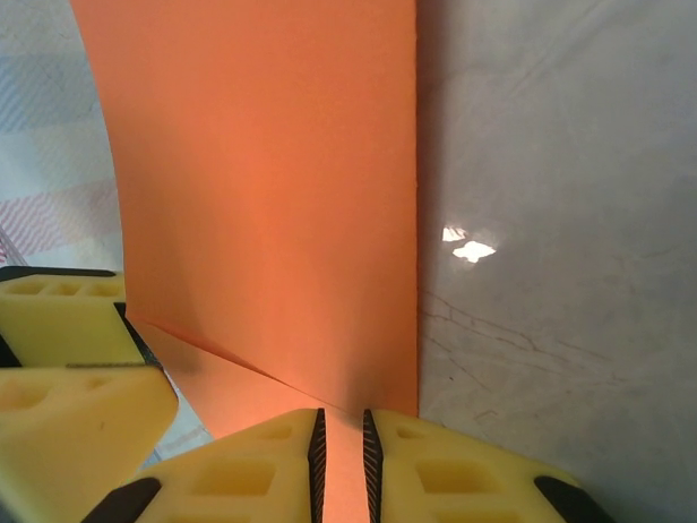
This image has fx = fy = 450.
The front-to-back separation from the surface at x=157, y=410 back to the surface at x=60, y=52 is 2.0 inches.
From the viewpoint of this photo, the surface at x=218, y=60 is 3.2 inches away.
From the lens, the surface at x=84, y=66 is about 5.7 inches away.
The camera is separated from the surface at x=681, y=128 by 1.6 inches.
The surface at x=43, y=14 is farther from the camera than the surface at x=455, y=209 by 3.7 inches.
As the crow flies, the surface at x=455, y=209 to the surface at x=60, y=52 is 6.6 inches.
